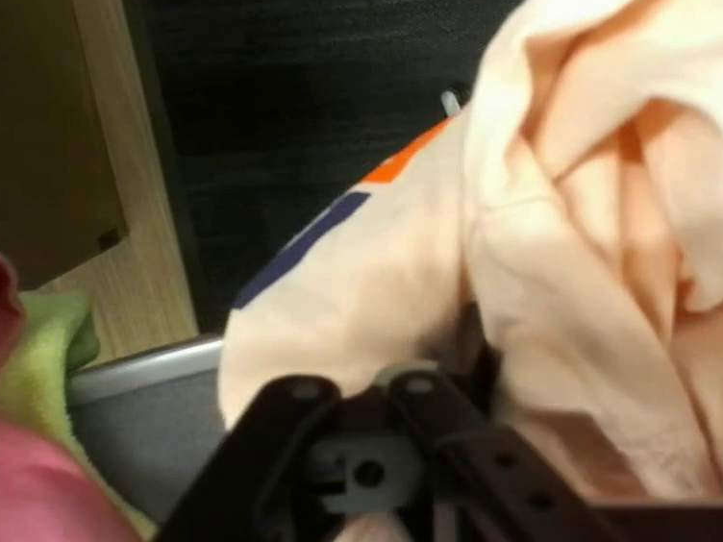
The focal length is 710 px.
Q1. depth from camera for point (384, 69)
Report lengths in inches.
A1. 47.5 inches

Q2. How far into the scene is point (2, 484), counting from the camera? Report lengths in inches.
A2. 6.9 inches

Q3. For point (340, 363) and point (230, 122), whose distance to the camera is larger?
A3. point (230, 122)

Q4. For point (121, 525) and point (112, 289), whose distance to the camera is larger?
A4. point (112, 289)

Q5. what is distance between point (340, 363) and point (384, 69)
Report lengths in inches.
A5. 44.4 inches

Q6. How far off is point (705, 502) from whoever took this picture? Report lengths in inches.
A6. 3.7 inches

